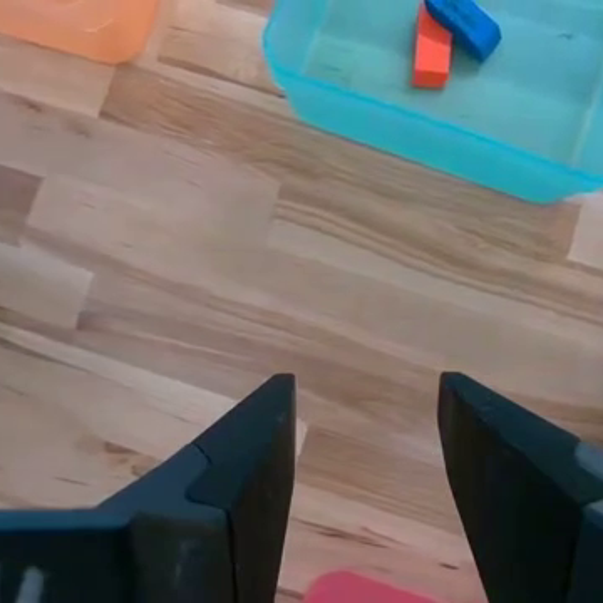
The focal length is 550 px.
- left or right: which way must the red-orange eraser seen at x=431, y=54 be moved to line up with the gripper?
- left
- Approaching the red-orange eraser seen at x=431, y=54: gripper down or up in the image?
- up
- Are the jaws located left of the blue eraser seen at x=463, y=25 in this frame? Reply YES or NO.
- YES
